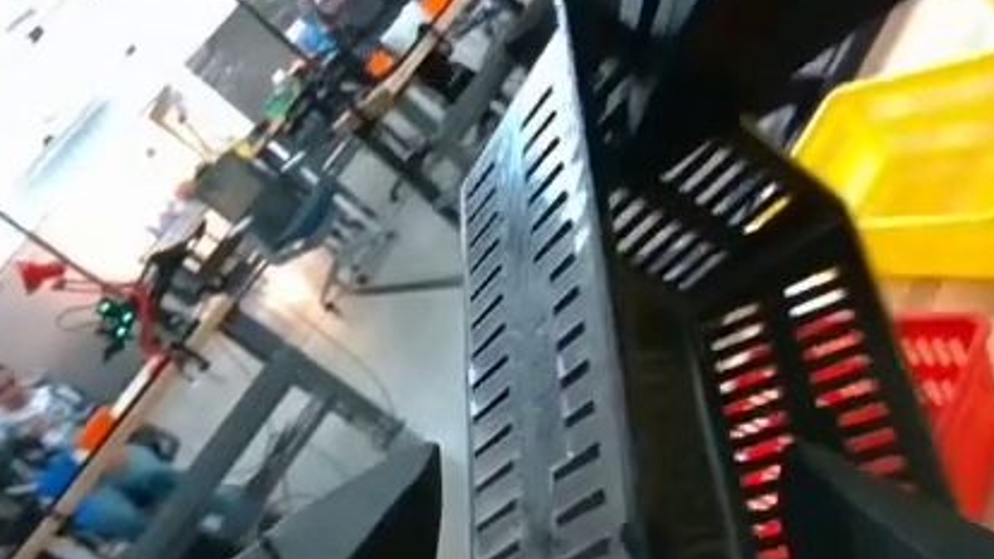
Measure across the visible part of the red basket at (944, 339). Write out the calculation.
True span ≈ 7.5 cm
Opposite edges: (939, 316), (990, 494)
Apparent span = √((990 - 939)² + (494 - 316)²) = 185 px
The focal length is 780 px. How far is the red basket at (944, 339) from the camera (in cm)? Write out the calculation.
Depth = focal length × true span / apparent span = 780 × 7.5 / 185 = 31.6 cm
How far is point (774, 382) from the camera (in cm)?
18.3
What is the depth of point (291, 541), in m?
0.07
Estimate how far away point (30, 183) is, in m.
2.79
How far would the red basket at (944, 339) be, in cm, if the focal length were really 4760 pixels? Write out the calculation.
Depth = focal length × true span / apparent span = 4760 × 7.5 / 185 = 193.0 cm
